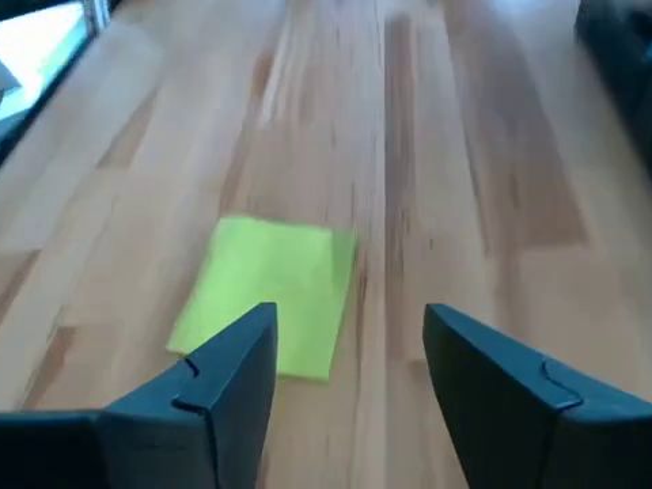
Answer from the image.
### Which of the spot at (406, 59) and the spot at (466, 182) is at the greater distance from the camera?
spot at (406, 59)

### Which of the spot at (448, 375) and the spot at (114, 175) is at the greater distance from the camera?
spot at (114, 175)

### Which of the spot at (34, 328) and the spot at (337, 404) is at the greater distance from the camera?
spot at (34, 328)

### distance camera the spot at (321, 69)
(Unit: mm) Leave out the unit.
316

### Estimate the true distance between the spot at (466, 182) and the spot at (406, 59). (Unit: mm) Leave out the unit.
122

